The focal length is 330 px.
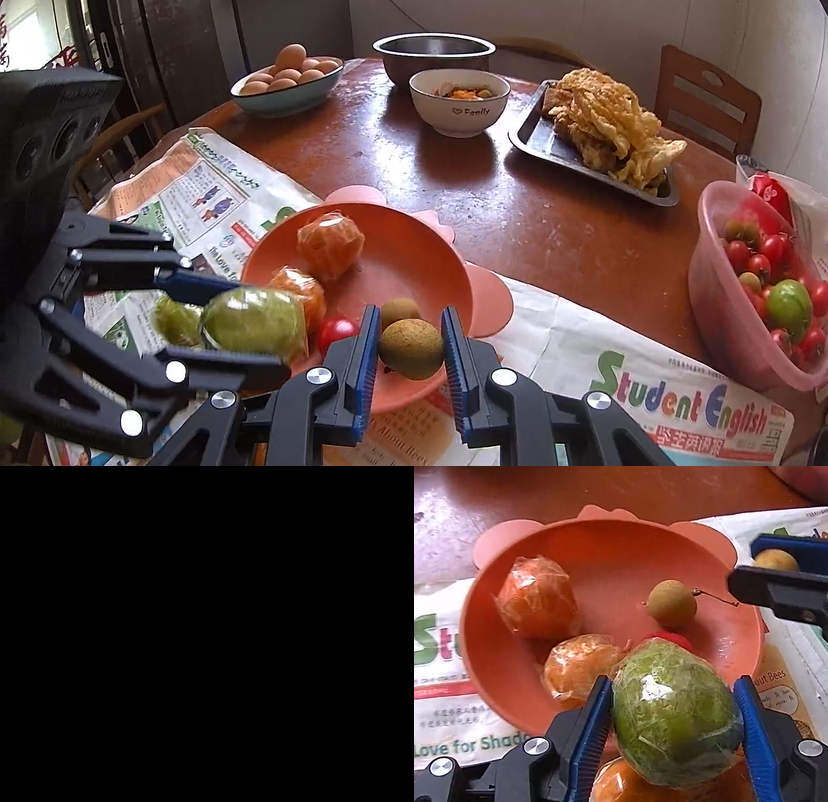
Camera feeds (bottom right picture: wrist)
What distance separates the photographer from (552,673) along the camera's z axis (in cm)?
13.7

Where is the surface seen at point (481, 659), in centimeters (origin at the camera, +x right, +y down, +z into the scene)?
(-6.6, 1.3, 14.6)

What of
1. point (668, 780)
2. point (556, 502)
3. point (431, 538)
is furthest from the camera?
point (556, 502)

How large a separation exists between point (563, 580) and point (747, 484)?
9.08 inches

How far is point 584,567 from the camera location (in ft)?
0.647

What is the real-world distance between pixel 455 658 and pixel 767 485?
0.316 metres

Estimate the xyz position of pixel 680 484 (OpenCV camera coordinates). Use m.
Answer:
(0.050, -0.133, 0.267)

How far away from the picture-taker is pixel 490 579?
0.165 meters

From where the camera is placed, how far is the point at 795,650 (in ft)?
0.632

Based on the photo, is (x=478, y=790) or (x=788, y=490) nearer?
(x=478, y=790)

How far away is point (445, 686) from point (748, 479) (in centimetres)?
31.5

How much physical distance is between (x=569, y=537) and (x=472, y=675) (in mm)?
100

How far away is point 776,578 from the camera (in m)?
0.117

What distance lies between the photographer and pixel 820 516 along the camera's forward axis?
0.254m

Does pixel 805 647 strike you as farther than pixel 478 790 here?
Yes

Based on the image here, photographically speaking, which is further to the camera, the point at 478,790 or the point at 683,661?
the point at 683,661

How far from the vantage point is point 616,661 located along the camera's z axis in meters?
0.143

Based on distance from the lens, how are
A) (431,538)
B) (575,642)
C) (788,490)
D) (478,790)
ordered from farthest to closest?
(788,490), (431,538), (575,642), (478,790)

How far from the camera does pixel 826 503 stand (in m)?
0.280

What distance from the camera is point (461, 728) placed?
0.485 feet

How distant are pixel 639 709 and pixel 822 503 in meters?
0.322

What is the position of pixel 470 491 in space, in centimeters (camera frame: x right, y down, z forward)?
(-13.0, -11.4, 23.5)

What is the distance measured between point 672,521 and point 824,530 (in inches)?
5.85
